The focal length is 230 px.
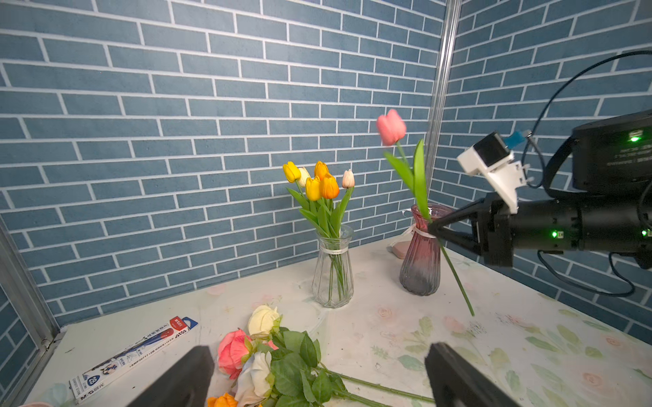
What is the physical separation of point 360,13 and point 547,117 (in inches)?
22.24

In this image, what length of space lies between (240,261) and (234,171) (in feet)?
0.837

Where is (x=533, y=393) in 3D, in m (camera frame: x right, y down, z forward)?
(0.369, 0.280, 0.388)

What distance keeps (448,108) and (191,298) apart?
3.261 ft

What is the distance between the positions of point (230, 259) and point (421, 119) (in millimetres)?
844

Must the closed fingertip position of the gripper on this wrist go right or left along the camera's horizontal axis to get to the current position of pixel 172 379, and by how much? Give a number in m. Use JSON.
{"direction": "left", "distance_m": 0.047}

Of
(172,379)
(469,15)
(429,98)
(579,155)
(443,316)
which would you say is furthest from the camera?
(429,98)

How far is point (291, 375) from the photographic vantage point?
0.355 m

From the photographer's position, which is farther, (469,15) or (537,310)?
(469,15)

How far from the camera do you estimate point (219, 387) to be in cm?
39.0

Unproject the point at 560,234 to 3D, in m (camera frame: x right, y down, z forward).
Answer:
(0.263, 0.016, 0.247)

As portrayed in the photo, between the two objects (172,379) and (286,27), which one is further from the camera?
(286,27)

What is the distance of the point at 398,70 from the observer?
0.766 metres

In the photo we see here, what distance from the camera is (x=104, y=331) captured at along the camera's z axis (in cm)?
49.8

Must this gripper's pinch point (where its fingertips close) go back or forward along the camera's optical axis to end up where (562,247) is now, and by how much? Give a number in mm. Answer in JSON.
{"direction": "forward", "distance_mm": 154}

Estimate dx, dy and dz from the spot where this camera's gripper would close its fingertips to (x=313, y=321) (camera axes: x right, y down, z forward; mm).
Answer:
(-11, 173, 433)

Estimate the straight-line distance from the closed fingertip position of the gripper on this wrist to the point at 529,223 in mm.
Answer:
294

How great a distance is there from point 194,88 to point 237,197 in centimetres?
25.6

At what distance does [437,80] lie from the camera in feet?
2.703

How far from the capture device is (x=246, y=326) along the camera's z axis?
1.686 ft

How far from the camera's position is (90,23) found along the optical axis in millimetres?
394

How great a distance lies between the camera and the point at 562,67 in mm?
561

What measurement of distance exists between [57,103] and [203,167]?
250mm

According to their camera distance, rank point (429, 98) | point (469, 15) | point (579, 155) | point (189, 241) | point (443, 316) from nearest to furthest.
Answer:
point (579, 155), point (443, 316), point (189, 241), point (469, 15), point (429, 98)

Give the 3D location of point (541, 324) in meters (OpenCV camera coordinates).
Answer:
(0.518, 0.228, 0.527)

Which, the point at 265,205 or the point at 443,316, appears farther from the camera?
the point at 265,205

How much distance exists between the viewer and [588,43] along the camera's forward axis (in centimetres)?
52.0
